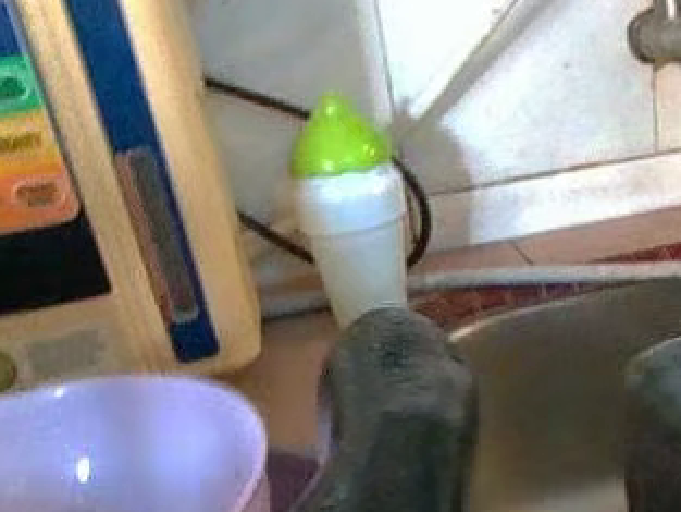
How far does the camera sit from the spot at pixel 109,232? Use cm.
35
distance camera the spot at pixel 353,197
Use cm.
42
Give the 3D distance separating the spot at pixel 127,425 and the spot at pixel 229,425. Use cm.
4
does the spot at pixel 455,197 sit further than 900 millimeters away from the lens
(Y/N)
N
